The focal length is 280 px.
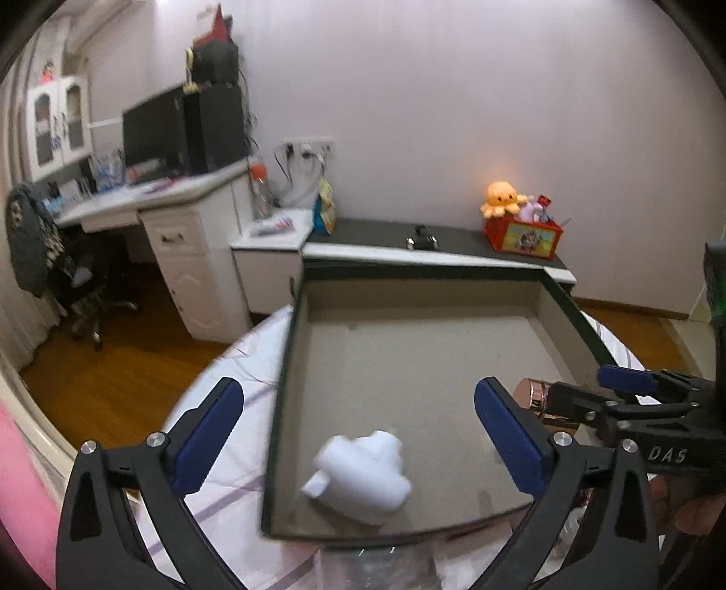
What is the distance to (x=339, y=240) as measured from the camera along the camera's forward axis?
1.120 m

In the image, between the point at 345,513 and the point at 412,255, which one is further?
the point at 412,255

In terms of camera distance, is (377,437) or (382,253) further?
(382,253)

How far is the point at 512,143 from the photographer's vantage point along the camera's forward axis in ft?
3.181

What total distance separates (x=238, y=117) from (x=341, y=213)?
2.235ft

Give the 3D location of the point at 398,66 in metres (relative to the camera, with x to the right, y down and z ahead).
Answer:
(0.173, -0.958, 0.851)

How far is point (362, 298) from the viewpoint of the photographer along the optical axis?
0.949ft

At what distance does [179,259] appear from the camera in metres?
0.913

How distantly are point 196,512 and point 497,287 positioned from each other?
13.90 inches

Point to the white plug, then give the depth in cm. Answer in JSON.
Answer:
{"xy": [360, 474], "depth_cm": 12.3}

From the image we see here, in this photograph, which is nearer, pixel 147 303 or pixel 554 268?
pixel 554 268

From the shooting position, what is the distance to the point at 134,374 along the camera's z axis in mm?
990

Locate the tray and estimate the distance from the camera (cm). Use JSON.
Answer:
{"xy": [290, 345], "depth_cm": 20.7}

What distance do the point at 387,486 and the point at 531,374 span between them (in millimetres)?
187

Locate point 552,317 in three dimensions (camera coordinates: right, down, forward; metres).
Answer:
(0.220, 0.021, 0.258)

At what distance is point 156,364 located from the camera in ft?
3.460

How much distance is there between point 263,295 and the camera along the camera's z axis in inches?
46.53

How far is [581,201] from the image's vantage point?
1.041 metres

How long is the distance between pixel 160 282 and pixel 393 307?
74.30 inches
